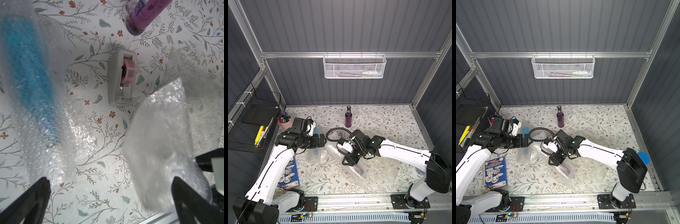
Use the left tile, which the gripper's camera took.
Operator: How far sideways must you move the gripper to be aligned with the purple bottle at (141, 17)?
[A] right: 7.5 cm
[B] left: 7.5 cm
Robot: [A] right: 7.5 cm
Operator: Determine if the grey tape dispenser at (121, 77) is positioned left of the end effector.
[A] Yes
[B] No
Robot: [B] No
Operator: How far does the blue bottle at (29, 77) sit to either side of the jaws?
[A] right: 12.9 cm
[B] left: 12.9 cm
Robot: [B] left: 12.9 cm
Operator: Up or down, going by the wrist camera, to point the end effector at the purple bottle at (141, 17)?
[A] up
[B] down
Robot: [A] up
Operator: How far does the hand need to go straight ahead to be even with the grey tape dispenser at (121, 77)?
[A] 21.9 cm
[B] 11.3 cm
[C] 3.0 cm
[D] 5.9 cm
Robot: [A] 21.9 cm
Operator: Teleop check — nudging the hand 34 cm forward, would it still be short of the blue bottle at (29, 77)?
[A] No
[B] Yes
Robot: [A] No
